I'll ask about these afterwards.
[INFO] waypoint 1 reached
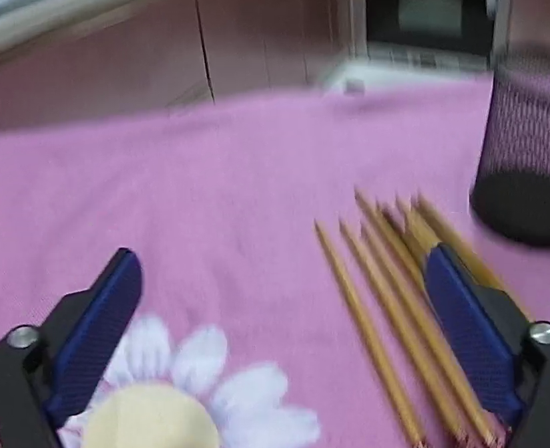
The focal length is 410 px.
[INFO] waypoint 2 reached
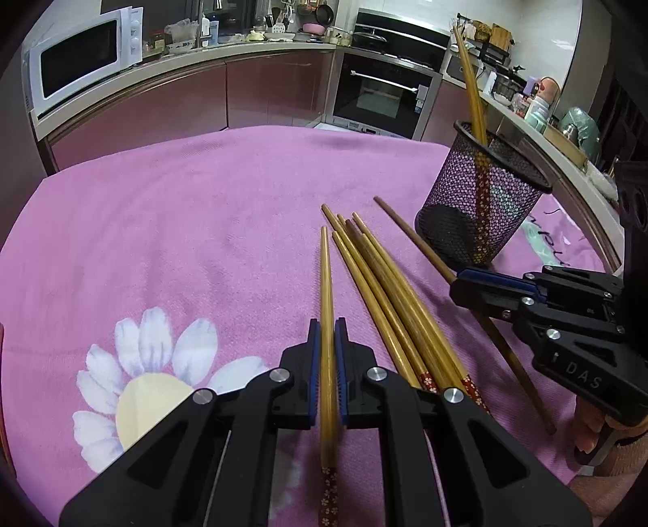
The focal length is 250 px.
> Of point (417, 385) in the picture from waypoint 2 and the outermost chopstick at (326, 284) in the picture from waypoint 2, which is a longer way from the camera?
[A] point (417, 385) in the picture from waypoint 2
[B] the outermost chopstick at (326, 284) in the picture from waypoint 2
[B] the outermost chopstick at (326, 284) in the picture from waypoint 2
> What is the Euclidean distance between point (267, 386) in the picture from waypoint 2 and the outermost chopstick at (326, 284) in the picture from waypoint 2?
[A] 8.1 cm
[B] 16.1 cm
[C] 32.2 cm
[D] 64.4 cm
[A] 8.1 cm
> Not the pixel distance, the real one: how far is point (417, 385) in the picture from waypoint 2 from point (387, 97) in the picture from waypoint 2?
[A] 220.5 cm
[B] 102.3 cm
[A] 220.5 cm
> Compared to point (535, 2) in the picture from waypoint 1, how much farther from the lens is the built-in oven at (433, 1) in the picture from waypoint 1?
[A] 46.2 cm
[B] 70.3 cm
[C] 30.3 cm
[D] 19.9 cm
[C] 30.3 cm
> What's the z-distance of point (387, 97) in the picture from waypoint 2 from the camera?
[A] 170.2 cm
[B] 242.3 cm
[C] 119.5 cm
[A] 170.2 cm
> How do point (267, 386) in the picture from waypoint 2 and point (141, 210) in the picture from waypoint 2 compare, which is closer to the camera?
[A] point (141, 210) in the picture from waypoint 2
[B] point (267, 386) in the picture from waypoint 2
[B] point (267, 386) in the picture from waypoint 2
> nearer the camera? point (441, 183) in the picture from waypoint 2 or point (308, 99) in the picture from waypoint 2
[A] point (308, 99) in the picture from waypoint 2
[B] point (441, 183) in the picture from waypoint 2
[B] point (441, 183) in the picture from waypoint 2
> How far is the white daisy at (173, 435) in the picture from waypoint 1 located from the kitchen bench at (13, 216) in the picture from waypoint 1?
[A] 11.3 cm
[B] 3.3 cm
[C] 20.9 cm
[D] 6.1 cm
[C] 20.9 cm
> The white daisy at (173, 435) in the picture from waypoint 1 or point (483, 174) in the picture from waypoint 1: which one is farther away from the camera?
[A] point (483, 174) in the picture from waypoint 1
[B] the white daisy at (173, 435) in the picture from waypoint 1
[A] point (483, 174) in the picture from waypoint 1
